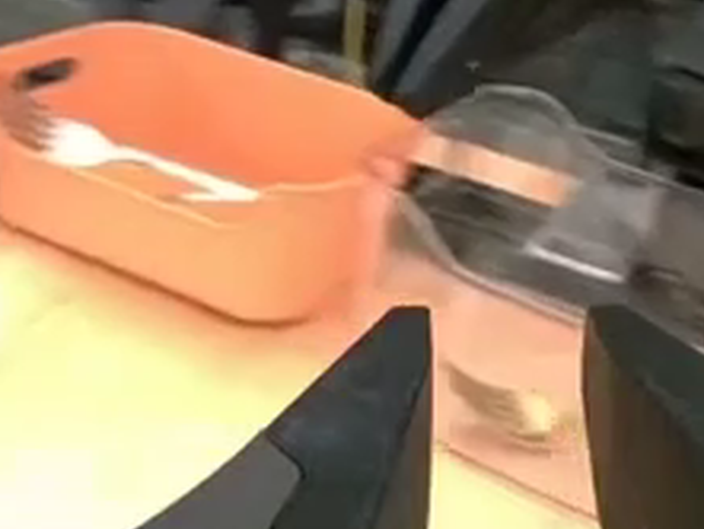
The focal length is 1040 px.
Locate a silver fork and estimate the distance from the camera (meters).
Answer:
(119, 157), 0.521 meters

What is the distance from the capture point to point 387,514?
0.221ft

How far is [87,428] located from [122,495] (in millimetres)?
39

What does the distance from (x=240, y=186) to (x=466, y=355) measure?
0.696ft

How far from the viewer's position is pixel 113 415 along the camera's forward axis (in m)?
0.41

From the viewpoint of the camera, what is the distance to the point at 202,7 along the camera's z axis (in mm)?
2693

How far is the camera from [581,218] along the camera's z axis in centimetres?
50.9

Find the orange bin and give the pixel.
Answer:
(176, 189)

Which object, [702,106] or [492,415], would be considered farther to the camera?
[702,106]

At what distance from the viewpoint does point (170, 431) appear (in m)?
0.41

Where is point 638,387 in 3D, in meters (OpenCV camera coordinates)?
(0.024, 0.010, 0.086)

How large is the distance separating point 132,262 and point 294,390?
0.349 ft

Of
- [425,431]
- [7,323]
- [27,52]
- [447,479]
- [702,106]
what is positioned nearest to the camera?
[425,431]

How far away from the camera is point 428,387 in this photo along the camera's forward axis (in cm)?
8.8

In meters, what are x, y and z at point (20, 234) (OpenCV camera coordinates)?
(-0.164, -0.016, 0.523)

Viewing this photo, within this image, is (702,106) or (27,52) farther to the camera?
(27,52)

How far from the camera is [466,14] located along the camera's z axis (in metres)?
0.26

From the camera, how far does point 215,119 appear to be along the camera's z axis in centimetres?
59.0
